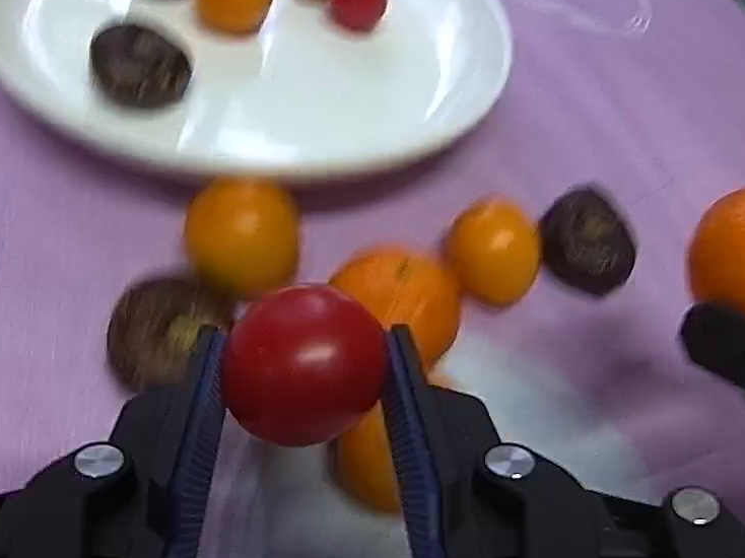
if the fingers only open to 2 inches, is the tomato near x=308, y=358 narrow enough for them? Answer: yes
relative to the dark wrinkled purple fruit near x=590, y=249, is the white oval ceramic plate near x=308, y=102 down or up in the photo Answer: up
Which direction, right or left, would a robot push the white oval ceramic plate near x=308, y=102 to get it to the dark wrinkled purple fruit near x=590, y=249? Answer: right
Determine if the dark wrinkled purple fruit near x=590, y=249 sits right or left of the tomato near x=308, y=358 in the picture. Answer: right
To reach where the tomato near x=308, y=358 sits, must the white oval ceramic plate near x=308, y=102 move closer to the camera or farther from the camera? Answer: closer
